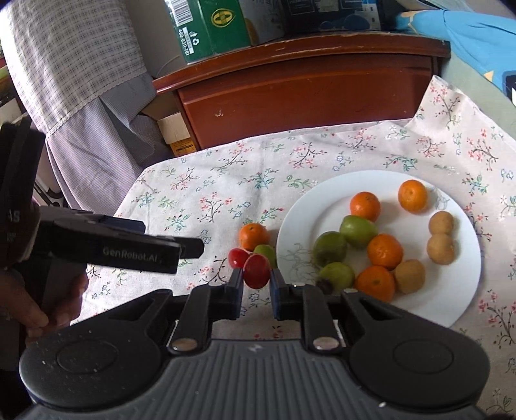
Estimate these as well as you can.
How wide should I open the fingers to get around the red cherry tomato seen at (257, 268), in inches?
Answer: Somewhere near 0.6 inches.
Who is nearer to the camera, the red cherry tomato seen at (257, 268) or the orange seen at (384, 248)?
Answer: Pretty sure it's the red cherry tomato.
